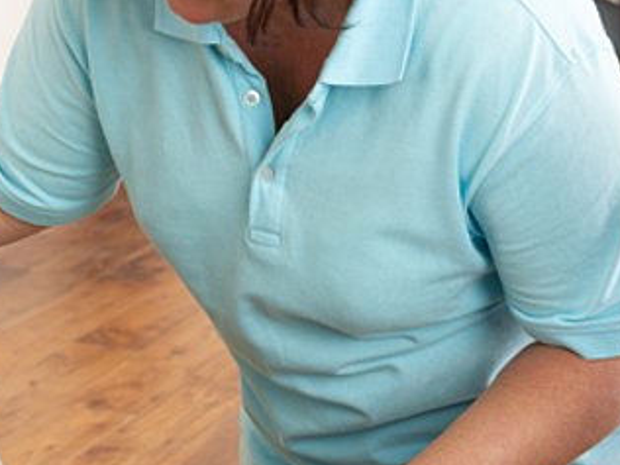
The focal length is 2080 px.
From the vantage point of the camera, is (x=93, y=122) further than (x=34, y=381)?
No

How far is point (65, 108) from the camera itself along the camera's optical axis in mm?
1940

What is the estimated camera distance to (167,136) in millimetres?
1829

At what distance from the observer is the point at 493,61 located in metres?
1.70

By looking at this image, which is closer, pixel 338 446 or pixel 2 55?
pixel 338 446

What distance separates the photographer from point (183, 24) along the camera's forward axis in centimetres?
179

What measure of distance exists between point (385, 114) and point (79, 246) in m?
3.87

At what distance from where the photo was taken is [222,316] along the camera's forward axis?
1894mm

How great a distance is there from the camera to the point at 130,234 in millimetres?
5680

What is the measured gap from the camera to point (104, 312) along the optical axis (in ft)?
16.0

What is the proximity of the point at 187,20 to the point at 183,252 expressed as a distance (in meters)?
0.27

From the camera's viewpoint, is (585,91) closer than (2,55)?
Yes

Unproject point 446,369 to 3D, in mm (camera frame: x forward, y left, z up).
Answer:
(1845, -120, -121)

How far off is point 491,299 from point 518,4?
0.90 feet

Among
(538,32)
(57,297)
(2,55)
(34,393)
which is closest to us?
(538,32)

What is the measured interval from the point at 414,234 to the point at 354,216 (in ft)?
0.18

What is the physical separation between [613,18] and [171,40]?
621 cm

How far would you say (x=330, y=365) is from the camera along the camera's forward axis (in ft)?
6.03

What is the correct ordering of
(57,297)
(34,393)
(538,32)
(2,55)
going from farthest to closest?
(2,55) → (57,297) → (34,393) → (538,32)

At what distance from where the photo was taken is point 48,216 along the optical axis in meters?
2.02

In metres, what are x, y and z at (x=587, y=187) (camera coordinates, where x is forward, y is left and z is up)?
(1.71, -0.23, 0.04)

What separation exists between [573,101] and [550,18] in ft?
0.24

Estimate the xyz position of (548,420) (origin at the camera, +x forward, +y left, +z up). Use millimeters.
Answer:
(1766, -201, -159)
